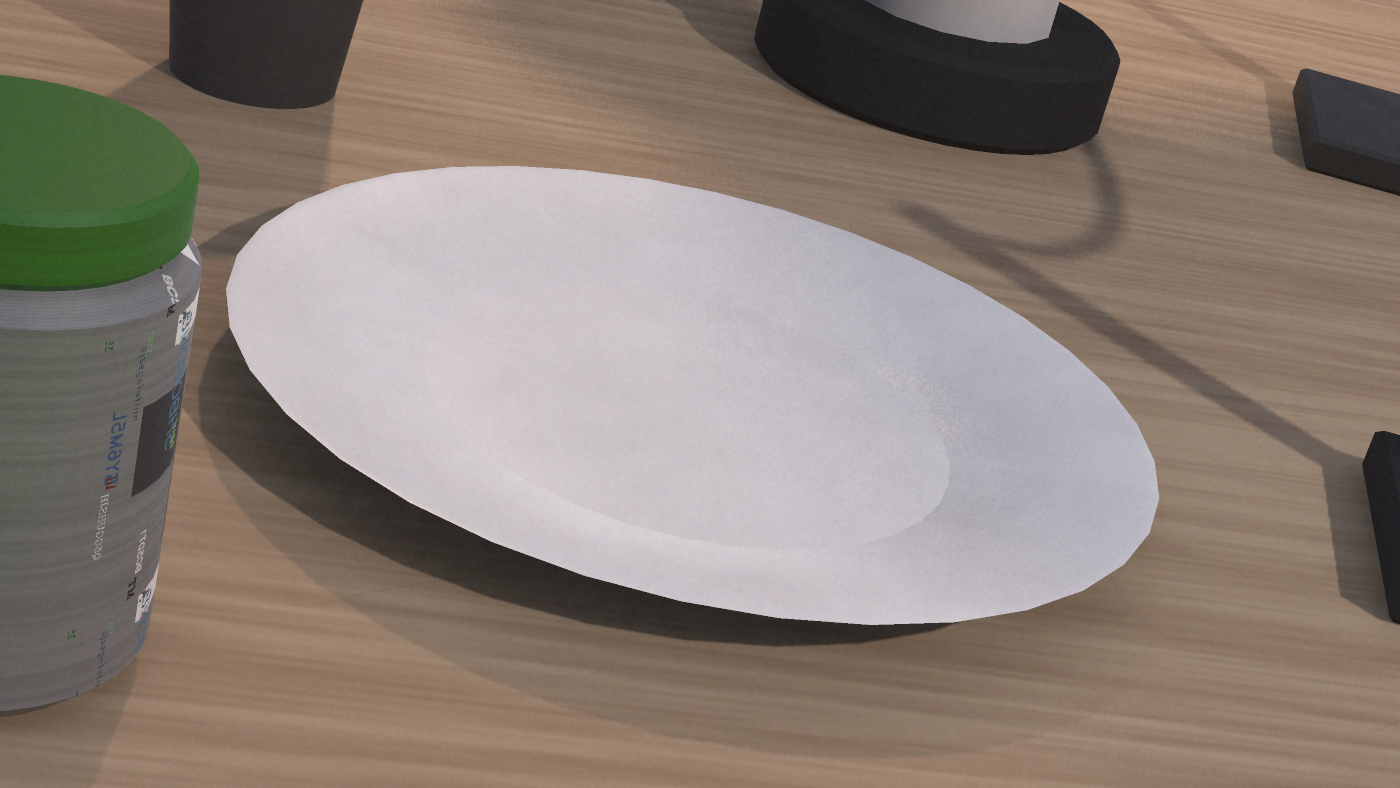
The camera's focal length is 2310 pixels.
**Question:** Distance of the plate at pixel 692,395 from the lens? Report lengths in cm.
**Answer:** 62cm

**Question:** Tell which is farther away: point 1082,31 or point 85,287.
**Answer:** Point 1082,31

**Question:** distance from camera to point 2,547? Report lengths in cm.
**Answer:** 41cm

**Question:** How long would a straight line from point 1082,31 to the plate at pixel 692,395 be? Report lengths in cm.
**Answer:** 37cm

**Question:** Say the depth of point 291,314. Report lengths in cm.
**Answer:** 58cm

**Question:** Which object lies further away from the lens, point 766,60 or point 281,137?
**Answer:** Point 766,60

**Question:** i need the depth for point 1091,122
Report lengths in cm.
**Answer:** 90cm

